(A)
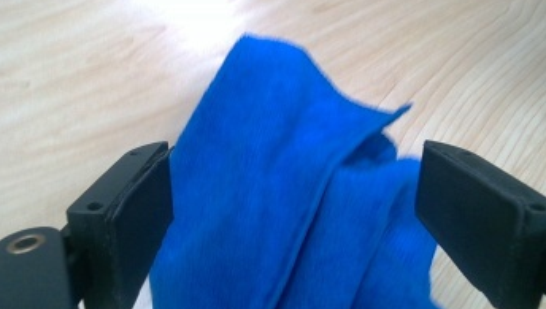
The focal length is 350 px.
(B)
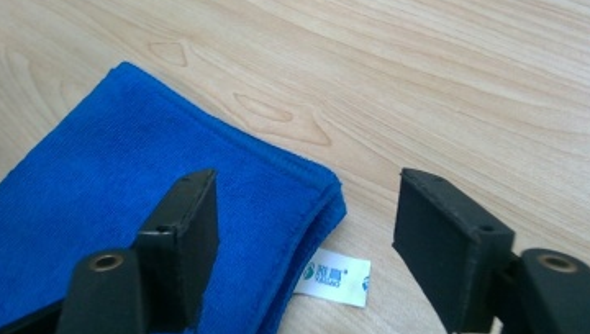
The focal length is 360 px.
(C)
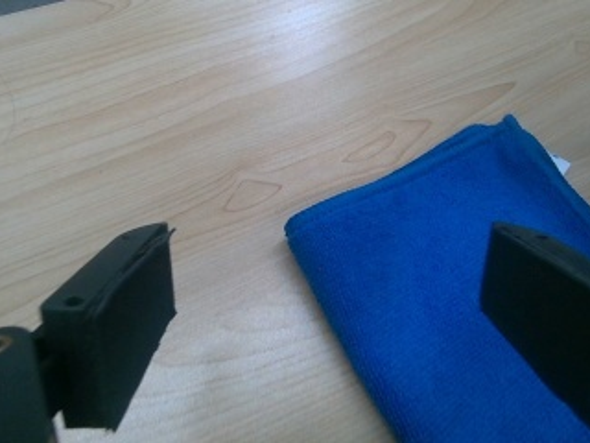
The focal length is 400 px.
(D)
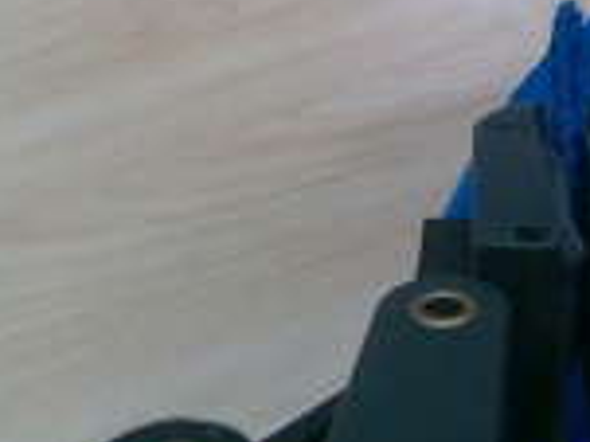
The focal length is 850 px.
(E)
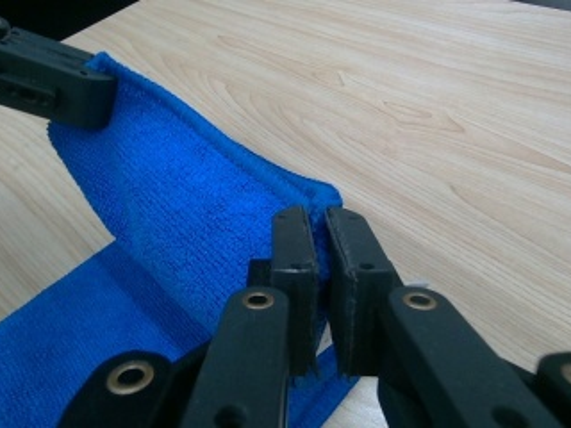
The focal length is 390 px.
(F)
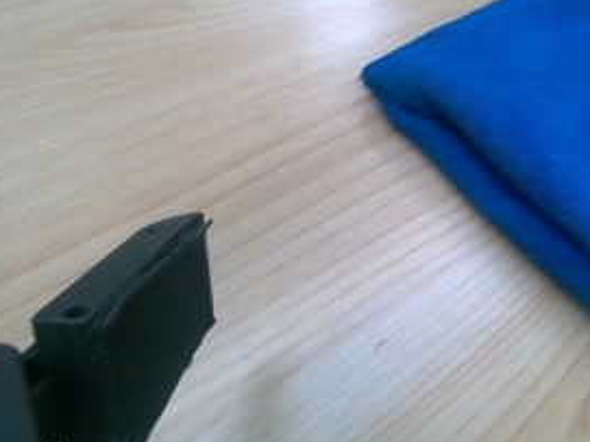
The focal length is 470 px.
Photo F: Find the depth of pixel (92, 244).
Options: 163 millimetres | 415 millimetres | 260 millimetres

163 millimetres

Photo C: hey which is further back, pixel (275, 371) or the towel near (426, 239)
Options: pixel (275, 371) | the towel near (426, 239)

the towel near (426, 239)

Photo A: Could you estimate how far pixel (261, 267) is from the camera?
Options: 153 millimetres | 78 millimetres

153 millimetres

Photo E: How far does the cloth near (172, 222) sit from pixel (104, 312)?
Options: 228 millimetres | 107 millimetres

107 millimetres

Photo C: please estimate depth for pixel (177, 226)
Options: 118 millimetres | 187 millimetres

187 millimetres

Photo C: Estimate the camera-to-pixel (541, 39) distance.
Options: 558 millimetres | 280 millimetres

280 millimetres

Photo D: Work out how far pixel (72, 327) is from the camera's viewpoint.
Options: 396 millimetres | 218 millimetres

218 millimetres

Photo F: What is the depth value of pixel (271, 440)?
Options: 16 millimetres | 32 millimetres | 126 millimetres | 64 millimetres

126 millimetres

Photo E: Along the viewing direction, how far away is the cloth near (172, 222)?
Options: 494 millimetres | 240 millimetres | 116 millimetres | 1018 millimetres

116 millimetres

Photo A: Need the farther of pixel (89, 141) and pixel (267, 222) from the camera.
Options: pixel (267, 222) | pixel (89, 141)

pixel (89, 141)

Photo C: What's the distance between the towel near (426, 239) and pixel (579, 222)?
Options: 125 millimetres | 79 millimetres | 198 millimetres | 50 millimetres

79 millimetres

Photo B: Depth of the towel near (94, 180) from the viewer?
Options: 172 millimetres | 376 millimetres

172 millimetres

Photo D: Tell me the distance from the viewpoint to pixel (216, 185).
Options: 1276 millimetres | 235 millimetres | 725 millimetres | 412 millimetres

235 millimetres

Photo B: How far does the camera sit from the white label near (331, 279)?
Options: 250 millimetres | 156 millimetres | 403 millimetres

156 millimetres

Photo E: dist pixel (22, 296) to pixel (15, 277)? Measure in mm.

17 millimetres

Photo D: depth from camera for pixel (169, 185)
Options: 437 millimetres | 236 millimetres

236 millimetres

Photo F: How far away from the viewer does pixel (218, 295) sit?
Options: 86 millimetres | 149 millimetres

149 millimetres

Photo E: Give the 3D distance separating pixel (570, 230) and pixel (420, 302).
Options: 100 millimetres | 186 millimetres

186 millimetres

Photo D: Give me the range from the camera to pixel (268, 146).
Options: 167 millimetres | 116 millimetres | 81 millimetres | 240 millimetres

240 millimetres

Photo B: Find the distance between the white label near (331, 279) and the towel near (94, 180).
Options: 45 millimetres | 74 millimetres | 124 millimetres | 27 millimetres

124 millimetres

